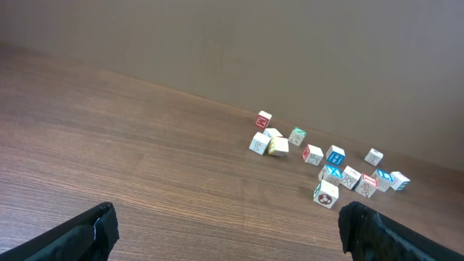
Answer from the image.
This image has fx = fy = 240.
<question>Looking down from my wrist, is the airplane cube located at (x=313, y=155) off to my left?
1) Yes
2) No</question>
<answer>2</answer>
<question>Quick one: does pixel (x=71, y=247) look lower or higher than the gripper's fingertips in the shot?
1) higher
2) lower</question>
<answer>2</answer>
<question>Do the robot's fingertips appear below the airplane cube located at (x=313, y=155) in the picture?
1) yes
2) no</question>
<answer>1</answer>
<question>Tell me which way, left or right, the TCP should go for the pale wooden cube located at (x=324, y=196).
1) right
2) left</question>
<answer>1</answer>
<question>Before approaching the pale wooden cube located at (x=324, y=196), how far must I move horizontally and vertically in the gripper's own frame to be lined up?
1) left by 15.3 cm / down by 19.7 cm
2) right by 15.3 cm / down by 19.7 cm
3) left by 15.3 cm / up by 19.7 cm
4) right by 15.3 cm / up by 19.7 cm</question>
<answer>2</answer>
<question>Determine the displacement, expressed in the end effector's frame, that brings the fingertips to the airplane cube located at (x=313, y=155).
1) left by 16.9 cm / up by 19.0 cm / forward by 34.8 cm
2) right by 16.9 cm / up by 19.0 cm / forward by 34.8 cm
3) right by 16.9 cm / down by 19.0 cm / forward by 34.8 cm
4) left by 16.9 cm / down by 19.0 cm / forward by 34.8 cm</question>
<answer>3</answer>
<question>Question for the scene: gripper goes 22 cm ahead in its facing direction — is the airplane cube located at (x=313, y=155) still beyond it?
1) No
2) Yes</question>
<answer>2</answer>
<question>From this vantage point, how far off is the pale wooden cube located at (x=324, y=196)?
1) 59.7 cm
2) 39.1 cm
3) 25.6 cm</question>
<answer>2</answer>
